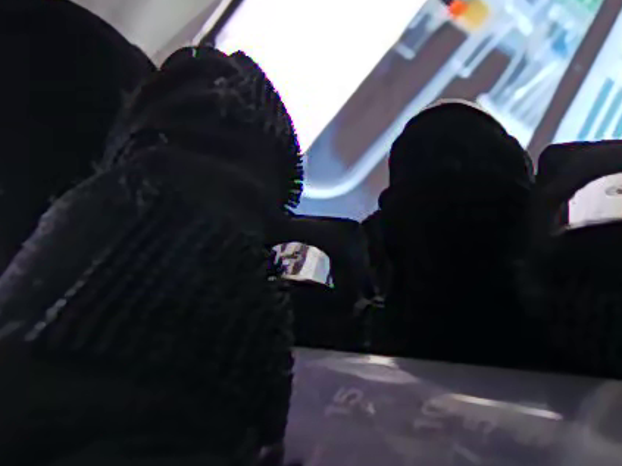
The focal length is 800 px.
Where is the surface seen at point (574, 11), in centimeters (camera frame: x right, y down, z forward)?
(31.6, -26.6, 92.1)

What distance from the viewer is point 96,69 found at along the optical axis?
0.206m

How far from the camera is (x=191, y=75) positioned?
0.357 ft

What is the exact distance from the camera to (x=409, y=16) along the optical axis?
3.609 ft

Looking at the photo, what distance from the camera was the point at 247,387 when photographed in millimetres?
77

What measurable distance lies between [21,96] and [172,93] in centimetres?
10.2

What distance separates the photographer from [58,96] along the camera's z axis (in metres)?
0.200

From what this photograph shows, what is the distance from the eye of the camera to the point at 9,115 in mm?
194

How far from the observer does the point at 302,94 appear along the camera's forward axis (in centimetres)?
123.9

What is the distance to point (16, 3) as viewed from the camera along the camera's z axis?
0.202 m

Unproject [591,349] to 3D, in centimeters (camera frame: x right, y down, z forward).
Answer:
(3.6, 1.5, 9.8)

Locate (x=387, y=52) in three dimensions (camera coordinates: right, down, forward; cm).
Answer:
(11.1, -25.2, 111.3)

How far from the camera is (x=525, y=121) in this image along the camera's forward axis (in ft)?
3.035
